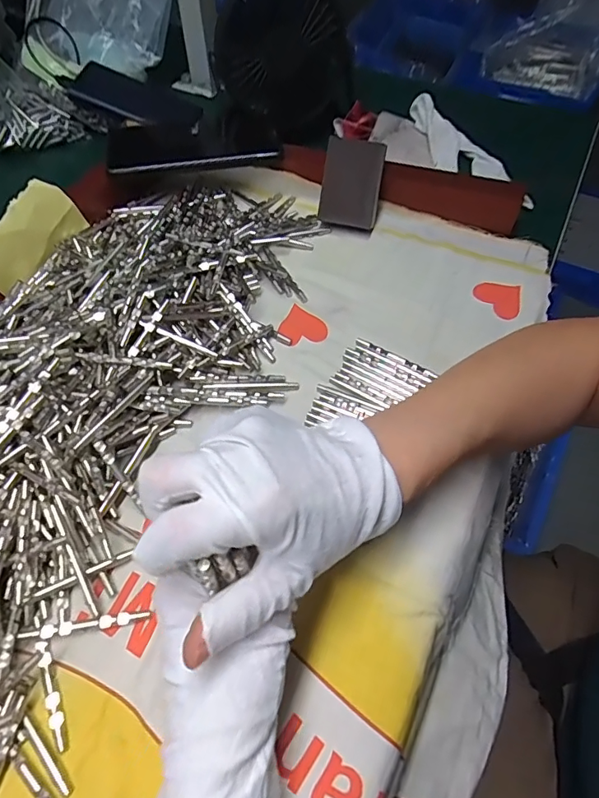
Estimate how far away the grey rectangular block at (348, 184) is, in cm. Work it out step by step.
Edges: (358, 140), (344, 227)
True size ≈ 8.0 cm
Size in the image = √((358 − 344)² + (227 − 140)²) = 88 px
Focal length ≈ 470 px
Depth = focal length × true size / size in the image = 470 × 8.0 / 88 = 42.7 cm
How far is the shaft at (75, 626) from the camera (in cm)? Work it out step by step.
Edges: (16, 637), (150, 615)
True size ≈ 7.6 cm
Size in the image = √((150 − 16)² + (637 − 615)²) = 136 px
Depth = focal length × true size / size in the image = 470 × 7.6 / 136 = 26.3 cm
